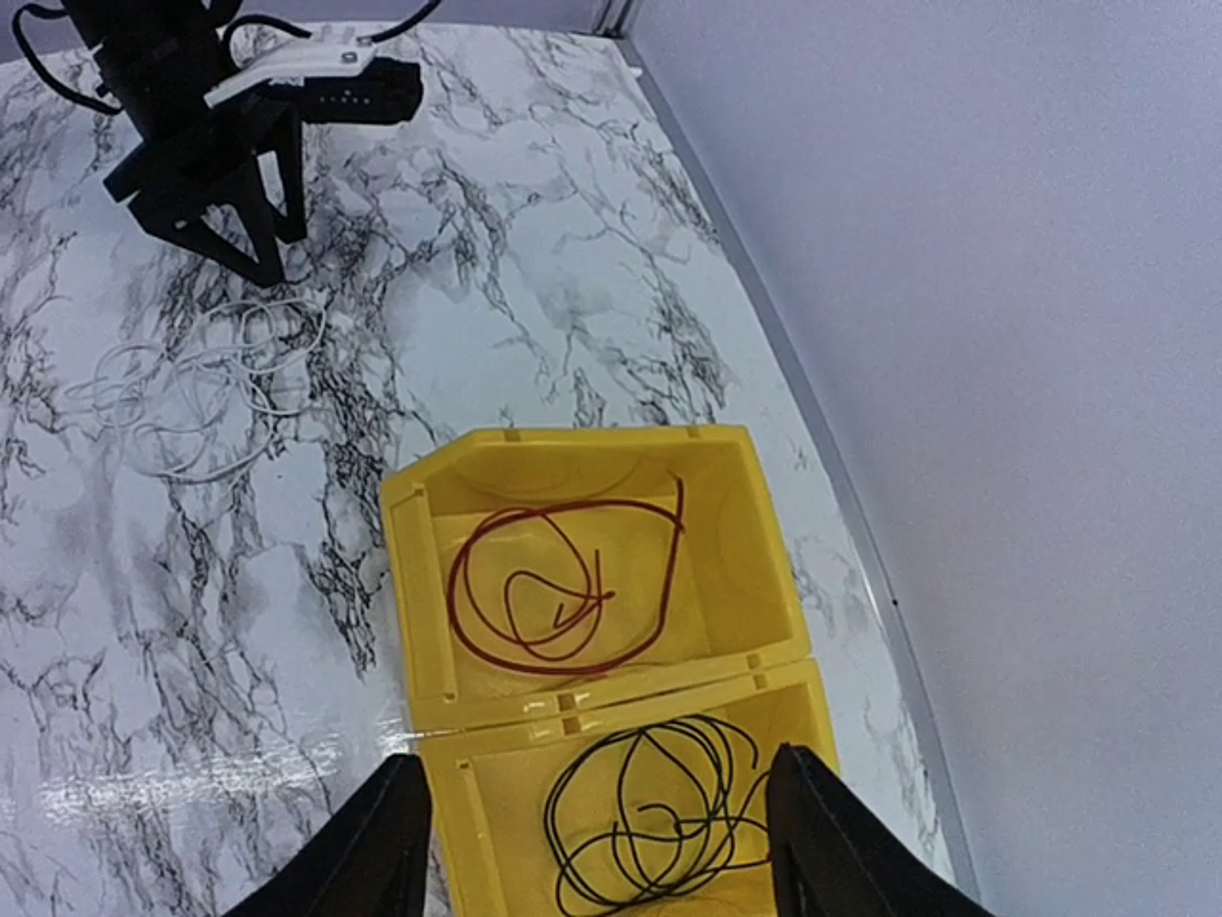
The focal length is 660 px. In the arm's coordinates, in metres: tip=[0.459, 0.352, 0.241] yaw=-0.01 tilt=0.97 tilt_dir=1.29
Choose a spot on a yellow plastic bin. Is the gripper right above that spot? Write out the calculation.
Yellow plastic bin: at (728, 591)
Spot straight below the gripper: (441, 767)
Gap right in the picture: about 0.144 m
Gap up in the picture: about 0.089 m
Picture right, in the arm's axes = (cos(yaw), sin(yaw)) = (cos(-0.01), sin(-0.01)) = (1.000, -0.010)
Picture up, in the arm's axes = (-sin(yaw), cos(yaw)) = (0.010, 1.000)
Move = gap right * picture right + gap up * picture up = 0.144 * (1.000, -0.010) + 0.089 * (0.010, 1.000) = (0.145, 0.088) m
Target = tip + move = (0.459, 0.352) + (0.145, 0.088) = (0.604, 0.440) m
Distance to move = sqrt(0.145^2 + 0.088^2) = 0.170 m
Lined up (within 0.02 m)? 0.170 >= 0.02, so no
